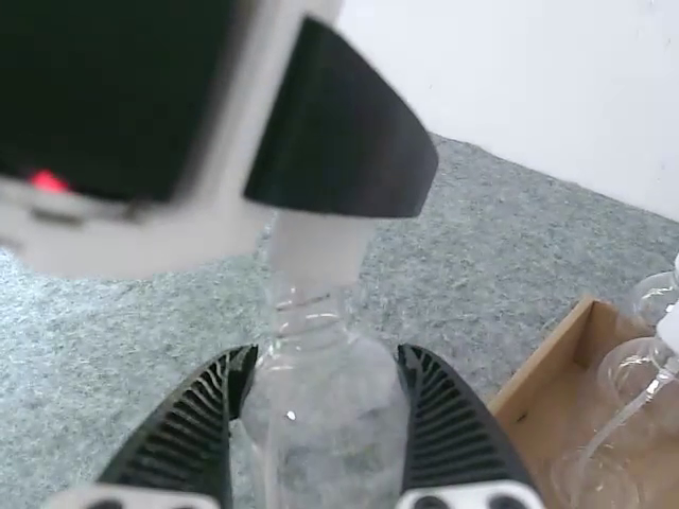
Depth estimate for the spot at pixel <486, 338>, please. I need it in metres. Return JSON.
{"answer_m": 0.347}

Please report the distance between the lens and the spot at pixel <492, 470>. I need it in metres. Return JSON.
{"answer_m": 0.082}

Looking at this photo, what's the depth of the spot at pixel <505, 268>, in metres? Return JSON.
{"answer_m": 0.409}

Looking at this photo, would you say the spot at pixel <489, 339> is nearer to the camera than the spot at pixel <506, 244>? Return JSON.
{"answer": true}

